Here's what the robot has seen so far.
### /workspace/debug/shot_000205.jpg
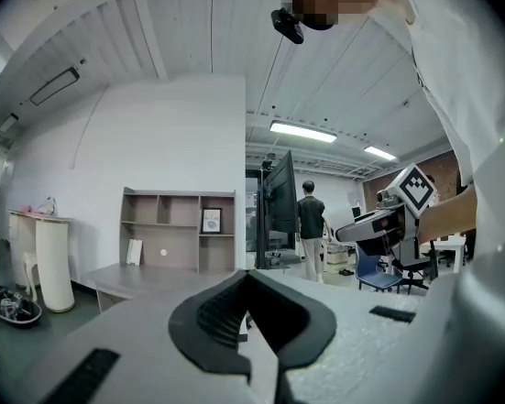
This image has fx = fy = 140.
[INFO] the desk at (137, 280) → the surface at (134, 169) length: 93.8 cm
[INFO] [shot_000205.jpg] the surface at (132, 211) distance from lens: 92.2 cm
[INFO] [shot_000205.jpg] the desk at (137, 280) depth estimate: 59.4 cm
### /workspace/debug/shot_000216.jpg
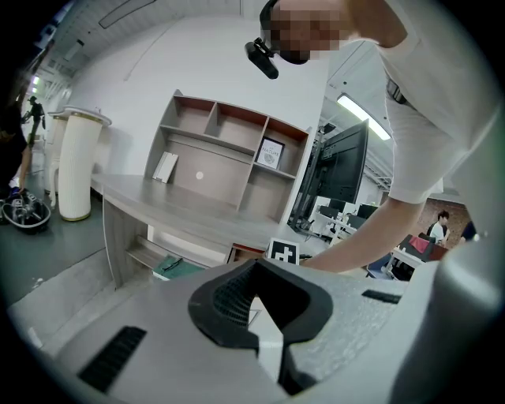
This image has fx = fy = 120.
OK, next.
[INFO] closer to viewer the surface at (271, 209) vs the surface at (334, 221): the surface at (271, 209)
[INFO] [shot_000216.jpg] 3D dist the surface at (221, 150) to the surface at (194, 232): 54.8 cm
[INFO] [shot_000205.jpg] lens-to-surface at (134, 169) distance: 98.9 cm
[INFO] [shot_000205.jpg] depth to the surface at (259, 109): 213.5 cm
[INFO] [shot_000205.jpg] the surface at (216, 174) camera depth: 113.5 cm
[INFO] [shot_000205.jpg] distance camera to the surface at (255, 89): 171.3 cm
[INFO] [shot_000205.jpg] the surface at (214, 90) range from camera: 130.1 cm
